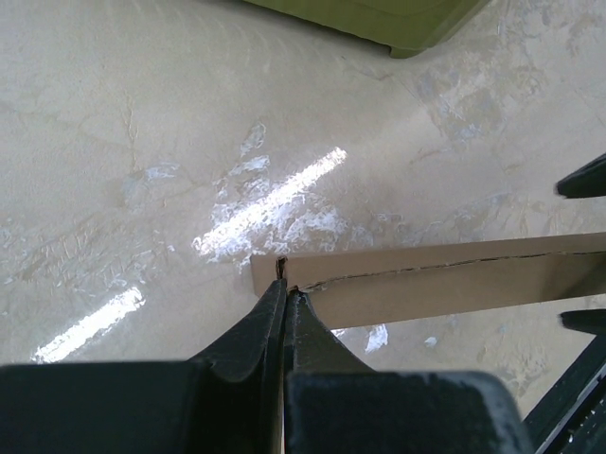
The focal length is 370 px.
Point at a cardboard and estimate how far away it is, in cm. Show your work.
Position in the image: (365, 288)
Opposite edges: (443, 245), (448, 313)
Apparent size = √((448 - 443)² + (313 - 245)²) = 68 px
Actual size ≈ 3.1 cm
Depth = focal length × actual size / apparent size = 370 × 3.1 / 68 = 16.9 cm
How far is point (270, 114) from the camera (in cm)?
29.8
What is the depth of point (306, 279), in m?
0.149
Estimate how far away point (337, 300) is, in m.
0.153
